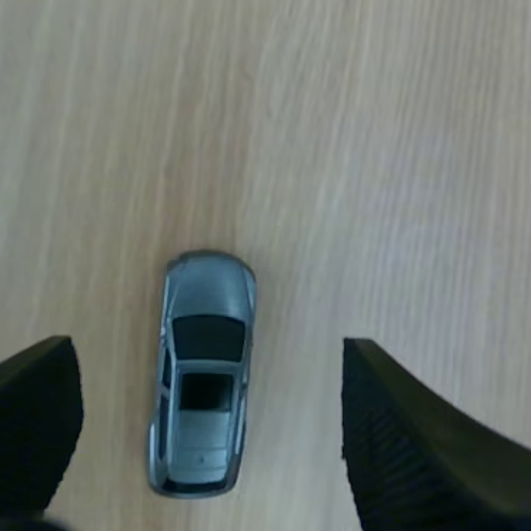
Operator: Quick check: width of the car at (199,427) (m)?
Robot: 0.024
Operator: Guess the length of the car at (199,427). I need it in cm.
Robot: 6.6
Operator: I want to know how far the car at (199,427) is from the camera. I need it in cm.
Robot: 14.6
